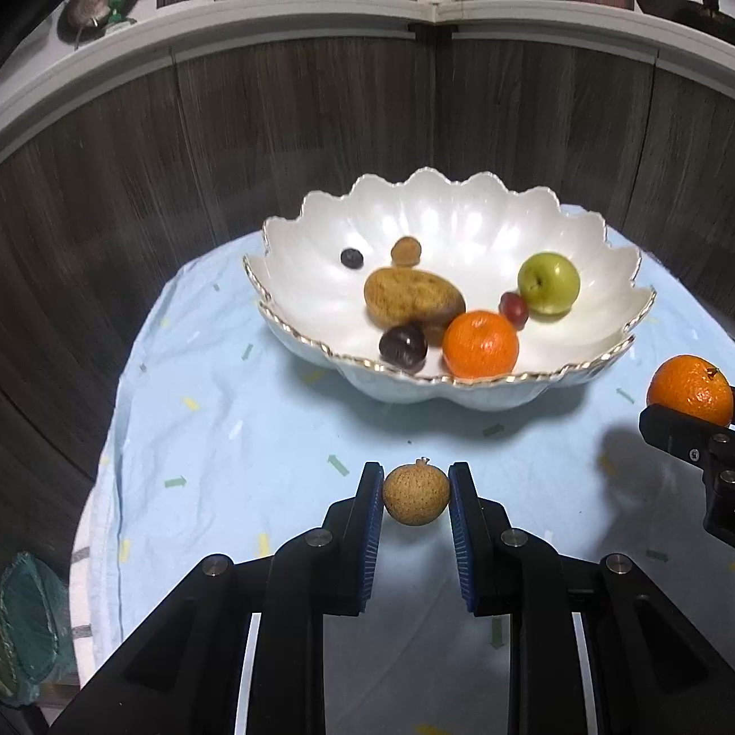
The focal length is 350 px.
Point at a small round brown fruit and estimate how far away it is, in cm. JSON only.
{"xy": [416, 493], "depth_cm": 10.5}
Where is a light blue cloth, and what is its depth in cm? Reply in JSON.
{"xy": [204, 407], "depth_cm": 20.0}
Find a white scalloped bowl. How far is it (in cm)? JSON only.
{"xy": [600, 265], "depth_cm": 24.0}
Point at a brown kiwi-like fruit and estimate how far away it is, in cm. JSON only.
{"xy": [411, 297], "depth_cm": 20.9}
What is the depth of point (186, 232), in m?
0.348
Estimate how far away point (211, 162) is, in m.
0.317
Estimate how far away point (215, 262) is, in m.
0.324
